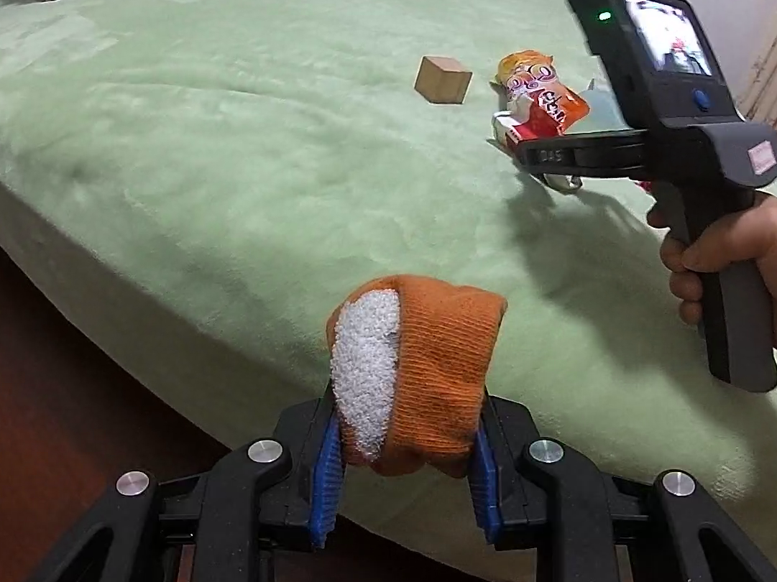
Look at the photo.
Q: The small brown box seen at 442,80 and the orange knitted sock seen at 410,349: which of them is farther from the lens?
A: small brown box
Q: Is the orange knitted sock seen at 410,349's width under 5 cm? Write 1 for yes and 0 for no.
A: 1
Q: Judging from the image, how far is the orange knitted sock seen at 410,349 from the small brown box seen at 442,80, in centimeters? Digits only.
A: 33.3
